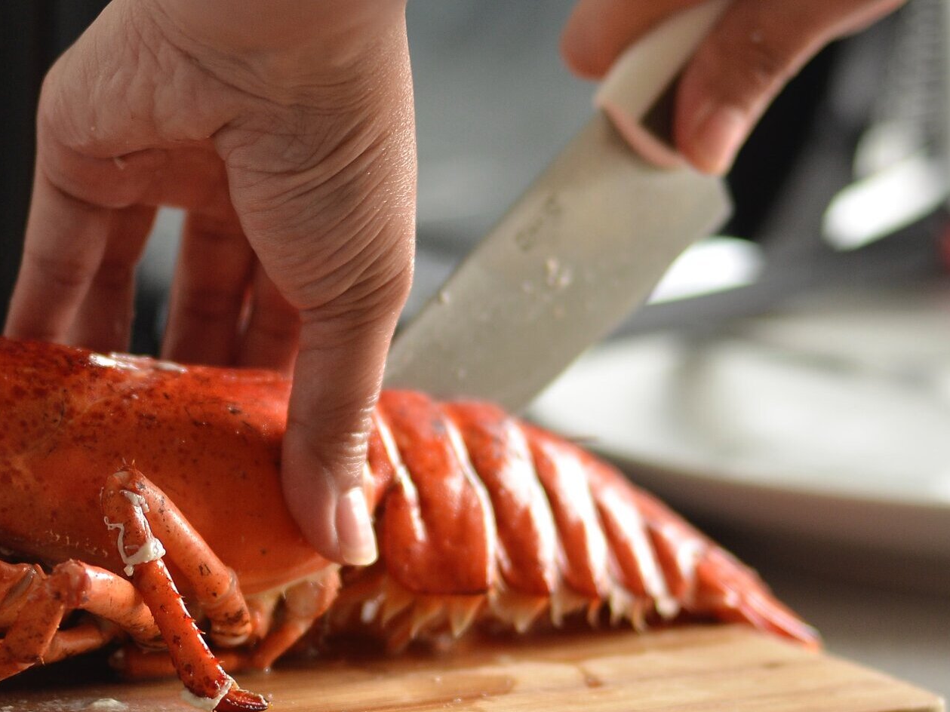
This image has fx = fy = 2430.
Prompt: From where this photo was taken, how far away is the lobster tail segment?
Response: about 71.9 cm

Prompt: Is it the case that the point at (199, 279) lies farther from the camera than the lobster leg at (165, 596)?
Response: yes

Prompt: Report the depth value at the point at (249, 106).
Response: about 58.2 cm

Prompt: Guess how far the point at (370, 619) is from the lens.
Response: about 70.1 cm

